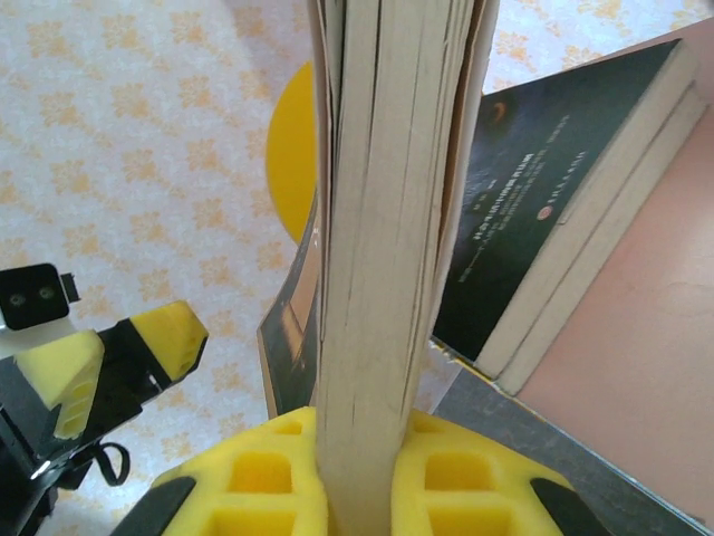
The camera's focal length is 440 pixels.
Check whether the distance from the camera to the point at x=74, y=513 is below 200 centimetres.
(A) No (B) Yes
(B)

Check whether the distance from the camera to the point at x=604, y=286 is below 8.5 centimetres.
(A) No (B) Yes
(A)

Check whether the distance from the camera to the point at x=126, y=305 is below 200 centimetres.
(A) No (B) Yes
(B)

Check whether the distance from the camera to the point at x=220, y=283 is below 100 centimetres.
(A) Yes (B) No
(A)

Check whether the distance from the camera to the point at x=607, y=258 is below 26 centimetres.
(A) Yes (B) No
(A)

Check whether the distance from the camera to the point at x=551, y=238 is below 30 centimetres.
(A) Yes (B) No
(A)

